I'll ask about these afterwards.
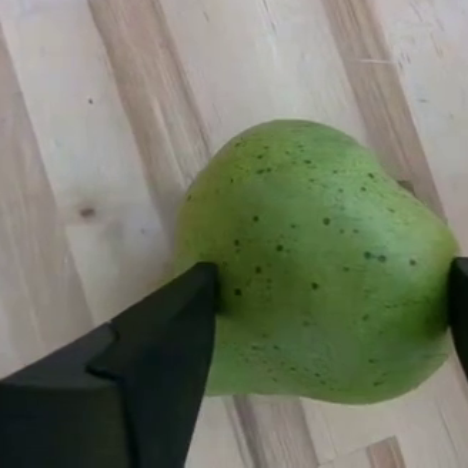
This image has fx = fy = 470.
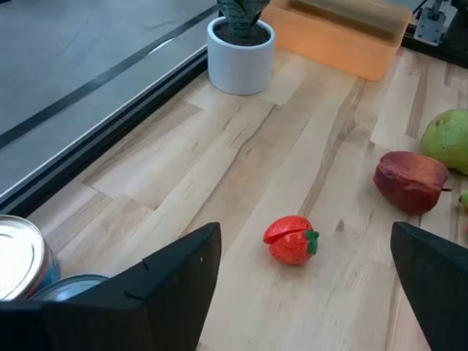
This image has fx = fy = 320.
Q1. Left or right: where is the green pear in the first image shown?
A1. Right

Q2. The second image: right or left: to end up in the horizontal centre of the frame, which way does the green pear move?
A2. Left

